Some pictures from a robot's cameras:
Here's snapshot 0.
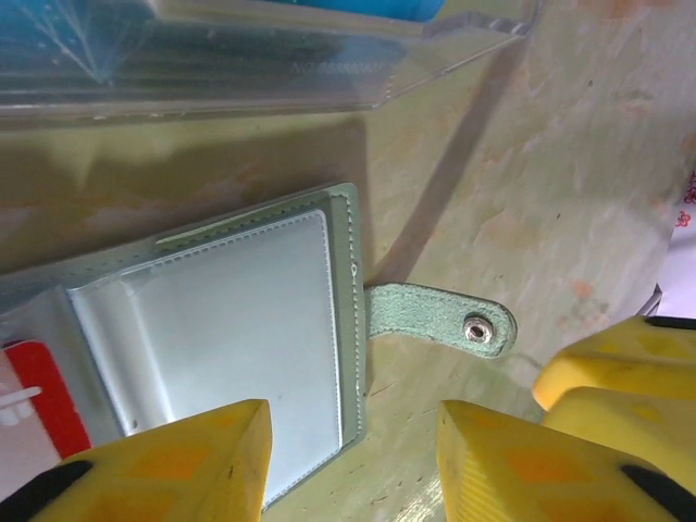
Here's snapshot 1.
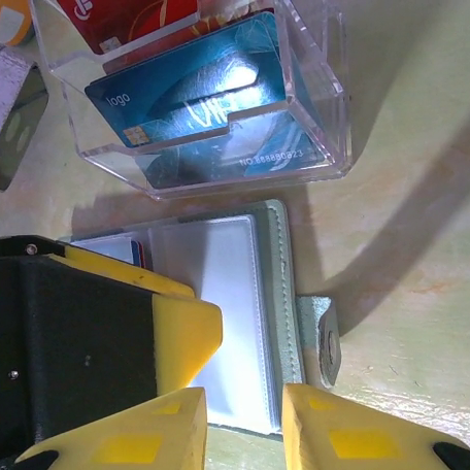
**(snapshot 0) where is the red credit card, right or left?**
Left.

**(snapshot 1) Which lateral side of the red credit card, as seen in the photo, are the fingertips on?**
Right.

